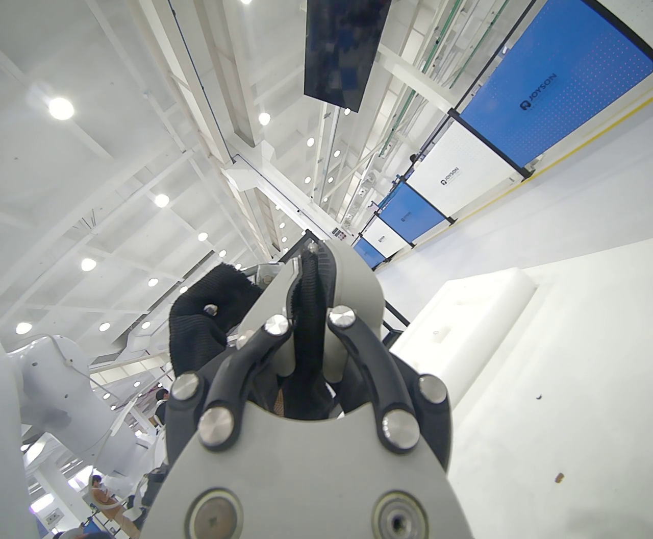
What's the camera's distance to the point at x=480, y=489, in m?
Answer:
I'd estimate 0.229 meters.
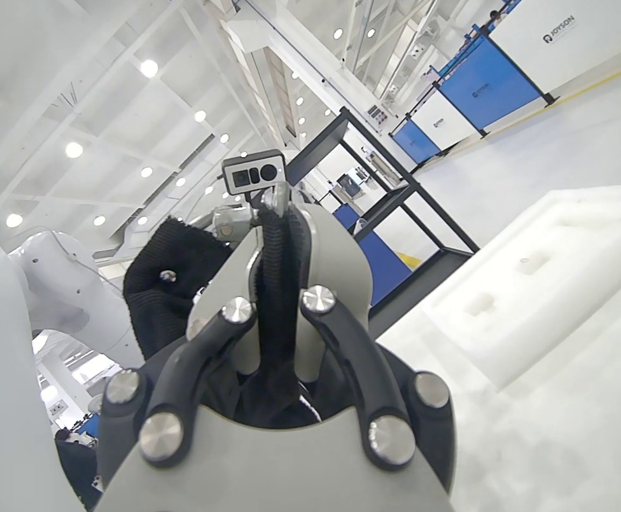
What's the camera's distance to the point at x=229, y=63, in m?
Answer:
I'd estimate 3.702 meters.
